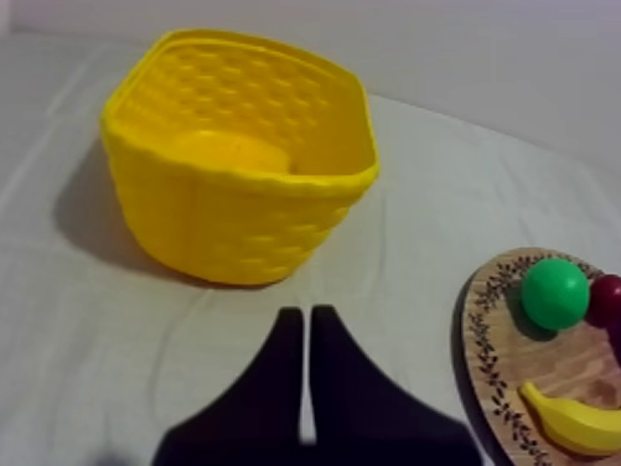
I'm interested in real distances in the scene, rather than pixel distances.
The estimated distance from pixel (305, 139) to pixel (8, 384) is 14.0 in.
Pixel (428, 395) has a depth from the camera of 13.1 in.
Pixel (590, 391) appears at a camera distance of 14.6 in.
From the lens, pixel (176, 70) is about 17.1 in away.
